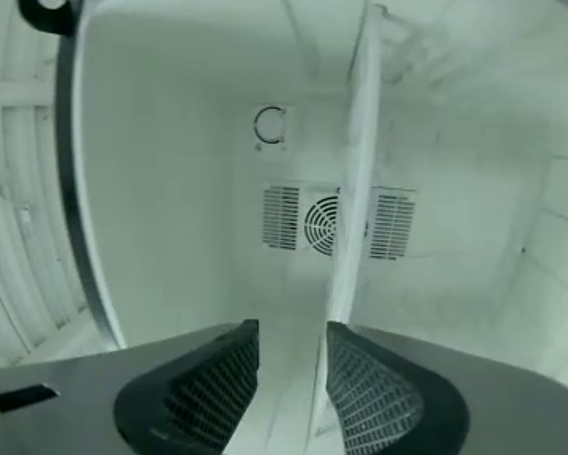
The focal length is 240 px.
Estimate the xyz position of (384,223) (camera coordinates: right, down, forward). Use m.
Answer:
(0.123, -0.004, 0.280)

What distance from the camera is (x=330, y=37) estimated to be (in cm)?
12.1

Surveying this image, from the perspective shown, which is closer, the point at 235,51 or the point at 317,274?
the point at 235,51

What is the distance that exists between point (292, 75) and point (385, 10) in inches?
4.93

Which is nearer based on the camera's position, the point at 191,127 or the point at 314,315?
the point at 191,127

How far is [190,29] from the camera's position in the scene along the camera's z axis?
0.353 ft

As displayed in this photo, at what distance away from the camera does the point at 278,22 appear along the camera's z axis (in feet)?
0.352

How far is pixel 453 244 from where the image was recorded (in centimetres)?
27.2

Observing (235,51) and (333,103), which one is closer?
(235,51)

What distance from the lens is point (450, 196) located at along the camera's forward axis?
0.253 m

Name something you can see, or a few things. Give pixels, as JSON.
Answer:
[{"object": "white shelf", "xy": [347, 180]}]

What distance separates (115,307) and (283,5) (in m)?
0.206

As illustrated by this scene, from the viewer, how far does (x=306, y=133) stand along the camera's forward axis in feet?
0.850

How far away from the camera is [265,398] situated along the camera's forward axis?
0.814 ft

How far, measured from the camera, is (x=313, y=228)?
297 millimetres

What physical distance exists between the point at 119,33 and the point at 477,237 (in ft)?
1.328

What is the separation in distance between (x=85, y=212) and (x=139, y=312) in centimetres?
8.7

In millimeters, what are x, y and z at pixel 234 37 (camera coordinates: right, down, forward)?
(-32, -120, 123)
